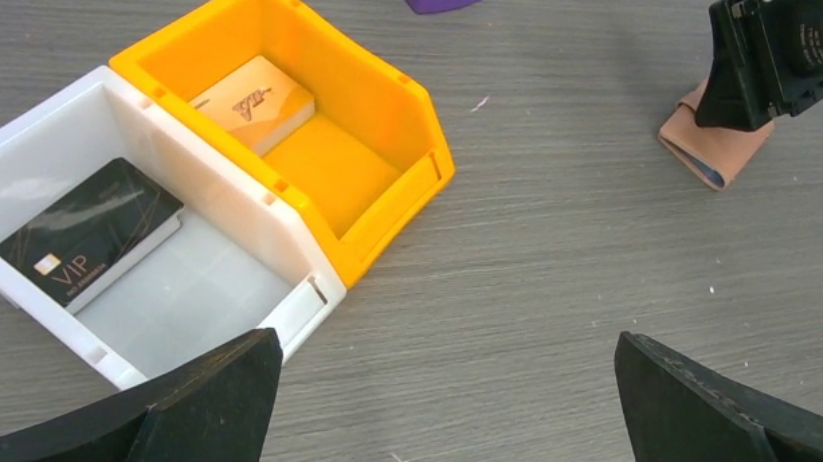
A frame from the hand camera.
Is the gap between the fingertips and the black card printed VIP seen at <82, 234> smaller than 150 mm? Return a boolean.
false
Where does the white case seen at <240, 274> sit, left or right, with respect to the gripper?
left
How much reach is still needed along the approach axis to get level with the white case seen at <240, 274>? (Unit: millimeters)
~154 mm
